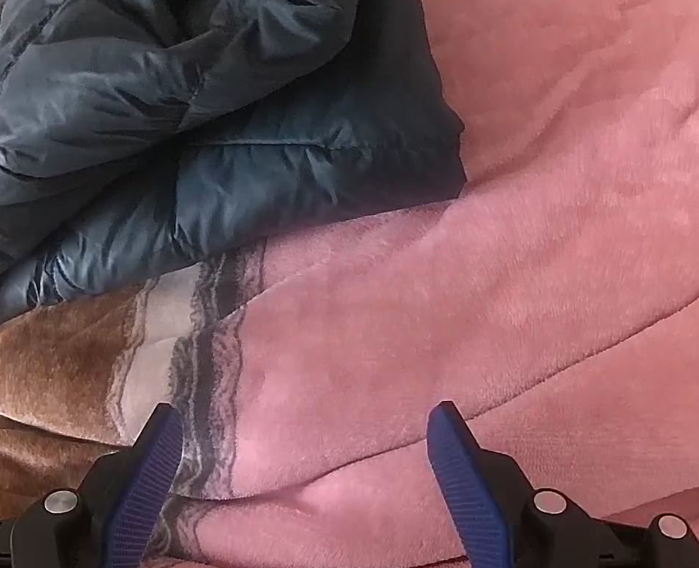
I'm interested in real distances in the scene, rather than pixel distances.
The spot at (662, 57) and the spot at (96, 450) are 33 cm apart.
The direct distance between the spot at (238, 97) and the spot at (648, 85) works out to 17 cm.
The scene depth at the spot at (662, 57) is 16 cm.
The distance from the spot at (410, 146) to the spot at (177, 207) is 9 cm.
The spot at (177, 207) appears at a camera distance of 17 cm.
